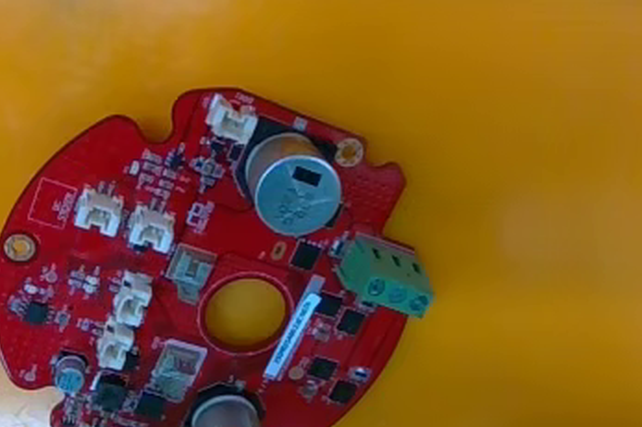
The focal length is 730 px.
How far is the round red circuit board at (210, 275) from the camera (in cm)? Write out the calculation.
True size ≈ 9.2 cm
Endpoints: (50, 411), (365, 145)
Size in pixels = √((365 - 50)² + (411 - 145)²) = 412 px
Depth = focal length · true size / size in pixels = 730 · 9.2 / 412 = 16.3 cm
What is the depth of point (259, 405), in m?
0.169
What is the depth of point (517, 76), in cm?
15.1
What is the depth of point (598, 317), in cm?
16.9
